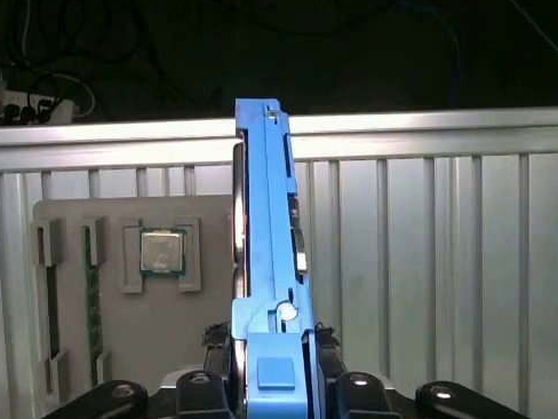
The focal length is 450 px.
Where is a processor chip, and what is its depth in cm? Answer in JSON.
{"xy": [162, 246], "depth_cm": 35.8}
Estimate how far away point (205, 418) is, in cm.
9.2
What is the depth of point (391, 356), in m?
0.38
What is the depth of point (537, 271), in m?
0.38
